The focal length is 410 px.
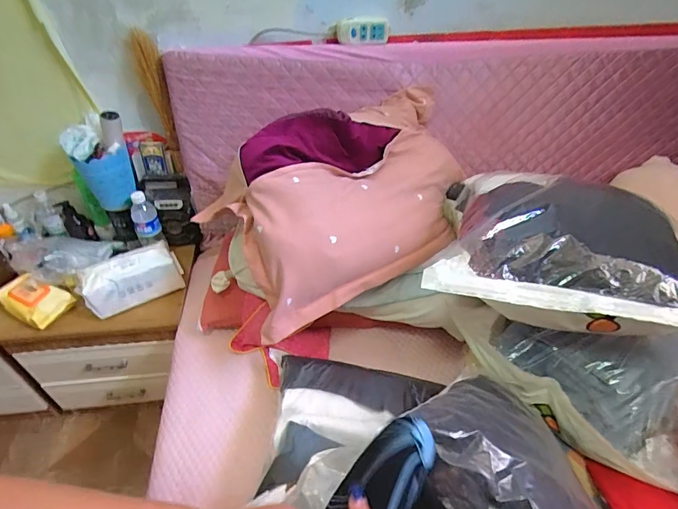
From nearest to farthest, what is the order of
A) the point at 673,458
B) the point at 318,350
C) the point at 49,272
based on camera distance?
the point at 673,458 → the point at 318,350 → the point at 49,272

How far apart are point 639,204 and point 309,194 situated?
1.888 ft

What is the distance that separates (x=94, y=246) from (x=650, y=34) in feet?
5.10

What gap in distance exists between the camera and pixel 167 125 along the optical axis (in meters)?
1.04

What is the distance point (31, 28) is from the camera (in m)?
0.88

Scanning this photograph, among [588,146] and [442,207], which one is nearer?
[442,207]

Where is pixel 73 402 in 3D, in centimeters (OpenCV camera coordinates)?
(-77.6, 43.2, 119.8)

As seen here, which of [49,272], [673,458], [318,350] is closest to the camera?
[673,458]

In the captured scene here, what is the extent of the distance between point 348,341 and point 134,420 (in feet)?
2.71

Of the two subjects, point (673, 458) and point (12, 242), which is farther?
point (12, 242)

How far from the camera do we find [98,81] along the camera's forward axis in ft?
3.39

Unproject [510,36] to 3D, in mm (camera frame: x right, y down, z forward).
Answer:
(429, -545, 1025)

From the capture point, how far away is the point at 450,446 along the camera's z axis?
20.51 inches

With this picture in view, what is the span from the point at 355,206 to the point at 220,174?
0.44 meters

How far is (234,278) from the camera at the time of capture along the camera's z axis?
3.065 ft

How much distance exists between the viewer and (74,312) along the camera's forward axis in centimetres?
101.2

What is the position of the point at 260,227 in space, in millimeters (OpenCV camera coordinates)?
(-149, -52, 778)

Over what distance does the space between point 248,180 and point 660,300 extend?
0.71 metres

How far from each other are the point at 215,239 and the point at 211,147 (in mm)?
281

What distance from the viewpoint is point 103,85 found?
104.0 cm

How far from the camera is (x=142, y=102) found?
1024 millimetres

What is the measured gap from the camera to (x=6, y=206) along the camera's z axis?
1.13m
